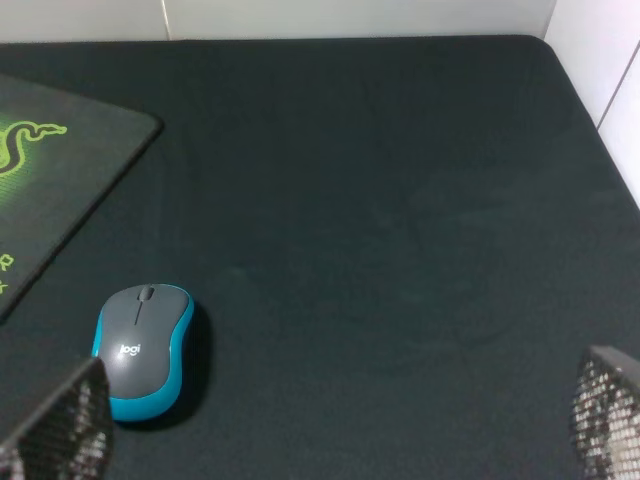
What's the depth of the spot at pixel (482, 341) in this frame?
41.3 centimeters
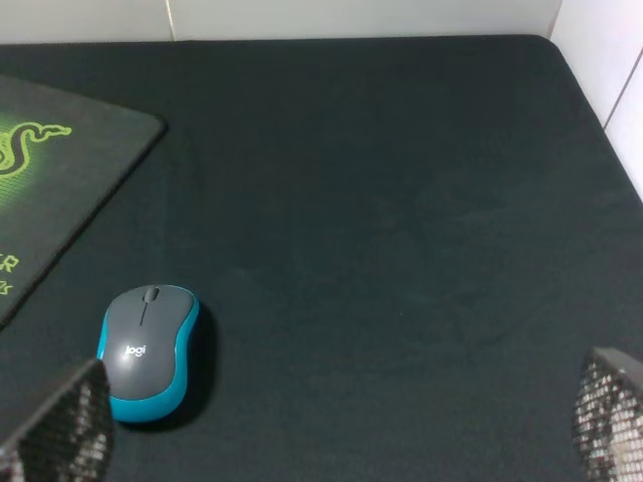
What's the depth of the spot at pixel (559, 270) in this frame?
45.4 centimeters
